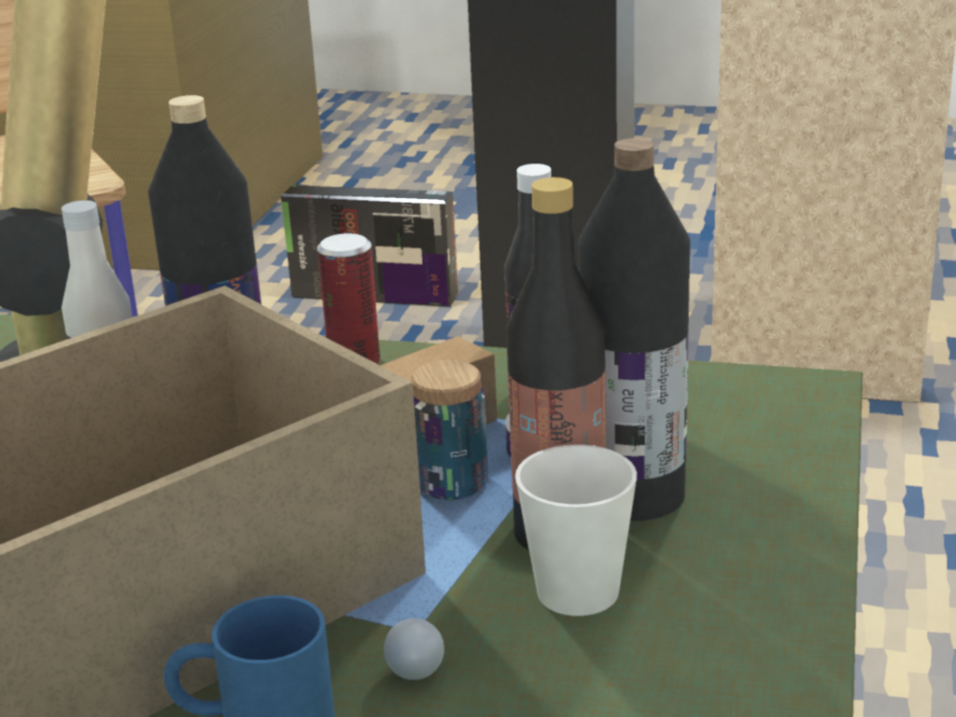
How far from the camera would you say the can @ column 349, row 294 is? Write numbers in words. One hundred forty-six centimetres.
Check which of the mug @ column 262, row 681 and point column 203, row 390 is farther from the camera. Point column 203, row 390.
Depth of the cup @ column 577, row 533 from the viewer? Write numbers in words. One hundred eight centimetres.
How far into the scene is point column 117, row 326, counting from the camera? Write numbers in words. One hundred twenty-two centimetres.
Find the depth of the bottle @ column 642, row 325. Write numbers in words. One hundred sixteen centimetres.
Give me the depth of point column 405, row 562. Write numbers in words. One hundred sixteen centimetres.
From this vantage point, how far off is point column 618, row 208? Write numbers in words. One hundred fourteen centimetres.
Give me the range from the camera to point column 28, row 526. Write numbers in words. One hundred twenty-two centimetres.
